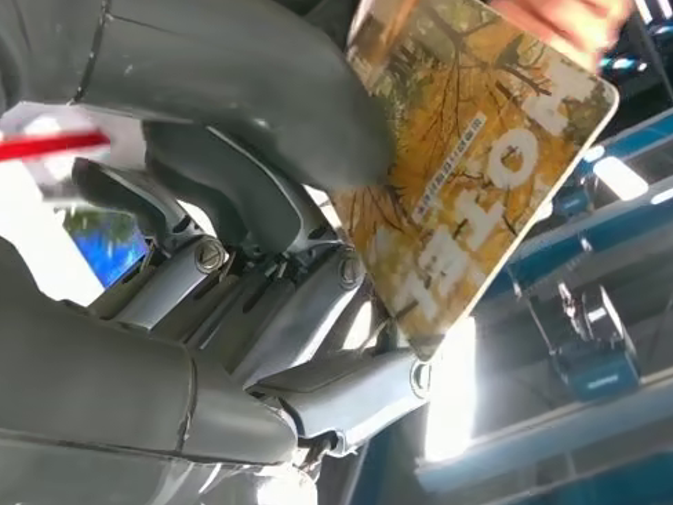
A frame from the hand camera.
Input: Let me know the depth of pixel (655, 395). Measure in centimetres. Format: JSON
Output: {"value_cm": 225}
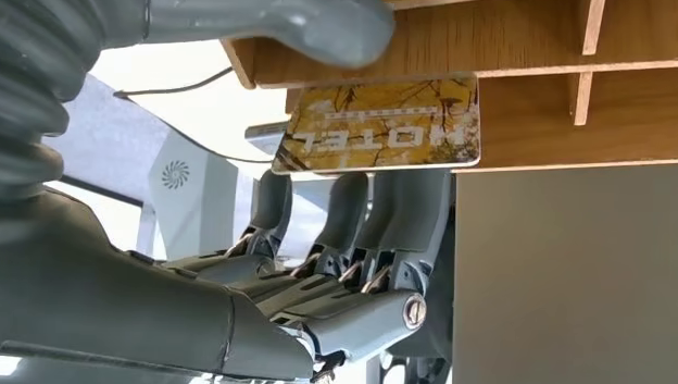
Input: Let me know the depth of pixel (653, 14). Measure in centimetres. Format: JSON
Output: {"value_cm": 13}
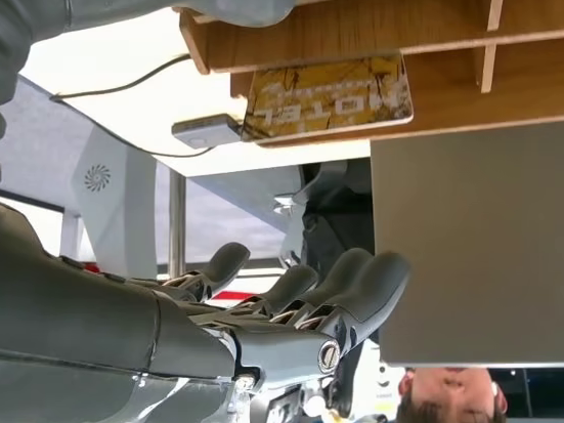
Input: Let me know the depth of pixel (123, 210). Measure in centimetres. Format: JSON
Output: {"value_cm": 140}
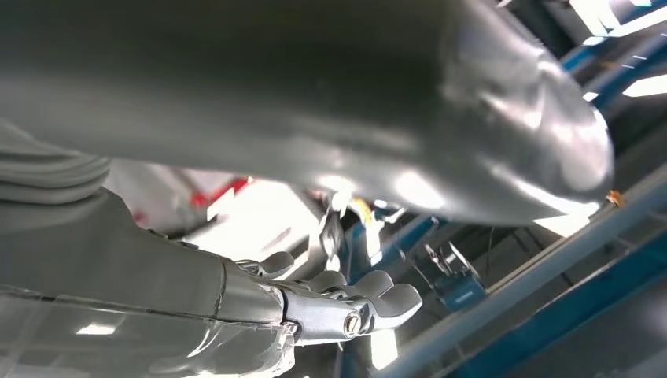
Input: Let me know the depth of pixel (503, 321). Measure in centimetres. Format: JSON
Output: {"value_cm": 226}
